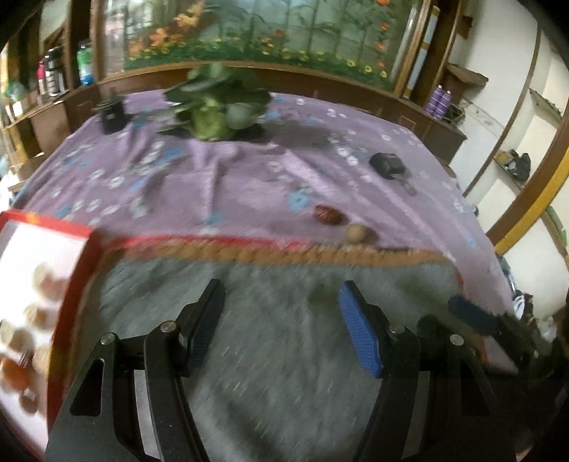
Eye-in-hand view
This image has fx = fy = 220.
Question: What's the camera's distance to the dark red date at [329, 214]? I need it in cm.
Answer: ~22.3 centimeters

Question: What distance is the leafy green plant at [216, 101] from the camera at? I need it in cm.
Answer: ~25.2 centimeters

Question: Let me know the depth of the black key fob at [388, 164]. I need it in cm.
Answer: ~30.7 centimeters

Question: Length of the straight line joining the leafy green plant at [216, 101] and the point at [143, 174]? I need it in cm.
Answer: ~13.5 centimeters

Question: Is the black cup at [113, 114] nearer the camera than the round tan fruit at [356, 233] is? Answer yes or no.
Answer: No

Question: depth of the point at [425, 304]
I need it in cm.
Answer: ~18.2 centimeters

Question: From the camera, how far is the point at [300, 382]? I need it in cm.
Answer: ~12.8 centimeters

